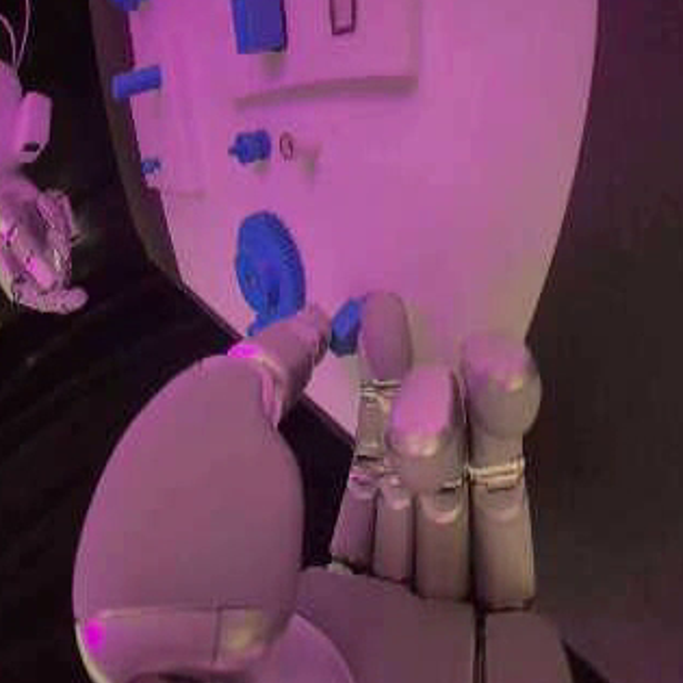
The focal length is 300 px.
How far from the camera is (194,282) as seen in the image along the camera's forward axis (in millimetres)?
338

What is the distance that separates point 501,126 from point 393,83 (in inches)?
1.64

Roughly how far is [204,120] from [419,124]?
0.17 m

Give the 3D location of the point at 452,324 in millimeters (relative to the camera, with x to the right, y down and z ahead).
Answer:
(49, -7, 128)

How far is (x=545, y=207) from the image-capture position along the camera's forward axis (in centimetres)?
8.1

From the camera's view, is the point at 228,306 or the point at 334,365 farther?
the point at 228,306

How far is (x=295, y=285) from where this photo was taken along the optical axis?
0.18m

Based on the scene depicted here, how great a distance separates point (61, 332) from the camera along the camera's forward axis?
757 mm

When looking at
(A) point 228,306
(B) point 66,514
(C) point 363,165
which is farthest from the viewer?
(B) point 66,514

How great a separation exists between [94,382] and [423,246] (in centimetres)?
94.4

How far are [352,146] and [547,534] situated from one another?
0.18 metres

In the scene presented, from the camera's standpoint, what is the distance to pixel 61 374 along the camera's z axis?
70.1cm

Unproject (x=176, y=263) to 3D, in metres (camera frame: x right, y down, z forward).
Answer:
(-0.219, -0.091, 0.360)

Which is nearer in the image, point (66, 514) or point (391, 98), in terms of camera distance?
point (391, 98)

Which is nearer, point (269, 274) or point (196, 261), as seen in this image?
point (269, 274)

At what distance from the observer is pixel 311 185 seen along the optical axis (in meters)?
0.15

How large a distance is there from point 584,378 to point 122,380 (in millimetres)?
918

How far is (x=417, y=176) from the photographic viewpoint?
0.364 ft

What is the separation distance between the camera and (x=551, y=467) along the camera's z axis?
11.1 cm

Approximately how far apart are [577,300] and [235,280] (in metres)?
0.25

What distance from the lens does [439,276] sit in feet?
0.41

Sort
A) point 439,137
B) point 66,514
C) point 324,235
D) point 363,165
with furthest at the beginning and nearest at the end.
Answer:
point 66,514, point 324,235, point 363,165, point 439,137

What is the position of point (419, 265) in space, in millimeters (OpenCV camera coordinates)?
(34, -27, 129)
